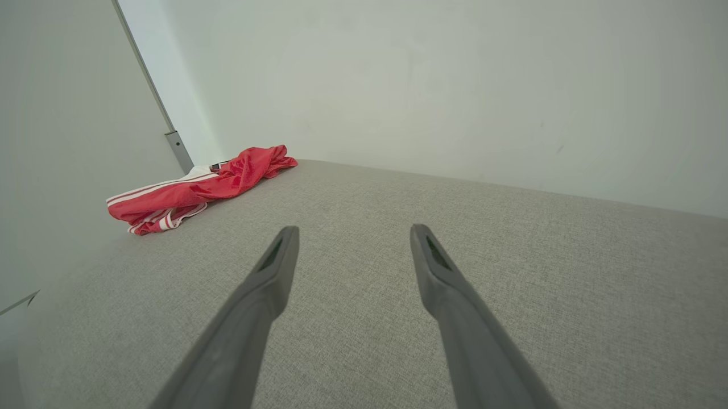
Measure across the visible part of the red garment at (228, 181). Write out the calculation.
Actual size: about 27.9 cm
Endpoints: (122, 220), (292, 158)
Size in the image = sqrt((292 - 122)^2 + (220 - 158)^2) = 181 px
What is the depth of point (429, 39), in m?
0.48
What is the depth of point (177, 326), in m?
0.23
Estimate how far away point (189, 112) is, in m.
1.01
